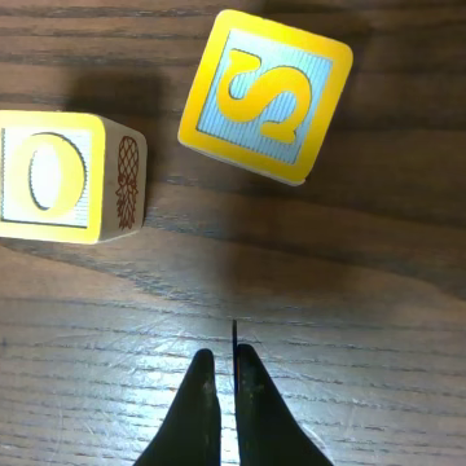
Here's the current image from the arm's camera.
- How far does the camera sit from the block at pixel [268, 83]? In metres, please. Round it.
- That's 0.09 metres.
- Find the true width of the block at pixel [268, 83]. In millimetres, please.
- 30 millimetres, roughly.
